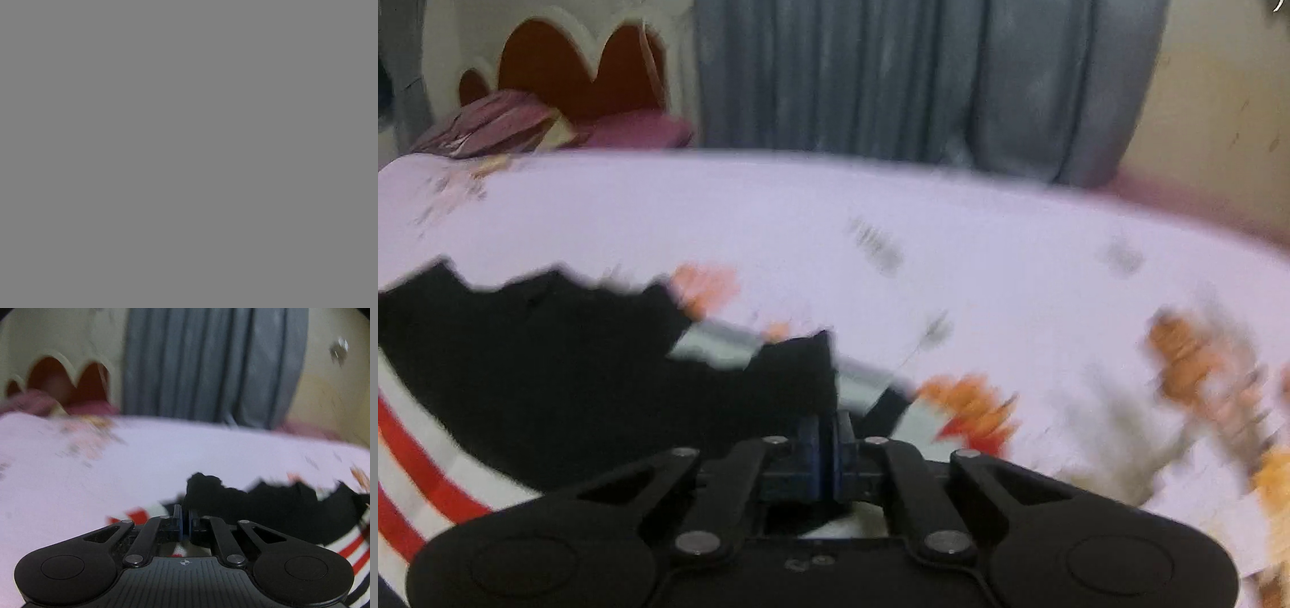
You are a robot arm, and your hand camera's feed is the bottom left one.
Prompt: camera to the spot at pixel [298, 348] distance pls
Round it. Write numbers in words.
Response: one hundred two centimetres

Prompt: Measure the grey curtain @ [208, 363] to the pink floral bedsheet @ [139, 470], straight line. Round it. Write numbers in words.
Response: one hundred thirty-one centimetres

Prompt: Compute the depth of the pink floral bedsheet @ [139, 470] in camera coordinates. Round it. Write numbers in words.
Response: twenty-five centimetres

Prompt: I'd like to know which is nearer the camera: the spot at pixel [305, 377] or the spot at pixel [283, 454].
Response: the spot at pixel [283, 454]

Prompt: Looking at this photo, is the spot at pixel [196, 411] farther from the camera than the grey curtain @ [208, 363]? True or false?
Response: true

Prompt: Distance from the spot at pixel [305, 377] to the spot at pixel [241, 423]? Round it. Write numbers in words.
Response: ninety-one centimetres

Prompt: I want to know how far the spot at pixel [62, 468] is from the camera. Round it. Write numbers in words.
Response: twenty-two centimetres

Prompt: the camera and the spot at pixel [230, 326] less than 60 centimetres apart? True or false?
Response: false

